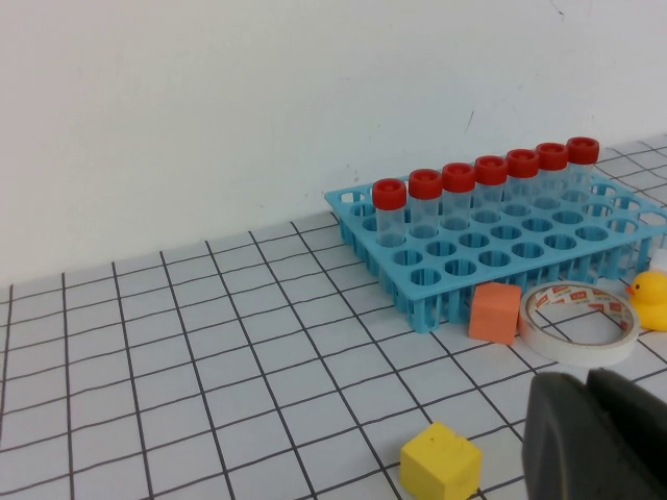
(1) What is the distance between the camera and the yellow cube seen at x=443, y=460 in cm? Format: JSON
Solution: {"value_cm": 36.3}
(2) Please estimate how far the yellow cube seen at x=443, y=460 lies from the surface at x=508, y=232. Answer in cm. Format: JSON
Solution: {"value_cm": 25.4}
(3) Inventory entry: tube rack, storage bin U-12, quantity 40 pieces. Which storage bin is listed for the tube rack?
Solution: The tube rack is listed in storage bin U-12.
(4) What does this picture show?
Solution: A blue rack holding a row of red-capped tubes stands on a white surface with a black grid, along with an orange block, a yellow block, a roll of tape and a yellow toy duck, with part of a dark gripper at the lower right.
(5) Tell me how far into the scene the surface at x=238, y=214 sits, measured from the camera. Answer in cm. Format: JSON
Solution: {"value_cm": 65.4}
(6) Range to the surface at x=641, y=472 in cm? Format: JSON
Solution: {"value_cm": 7.9}
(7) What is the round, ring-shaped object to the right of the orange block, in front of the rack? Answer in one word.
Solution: Tape
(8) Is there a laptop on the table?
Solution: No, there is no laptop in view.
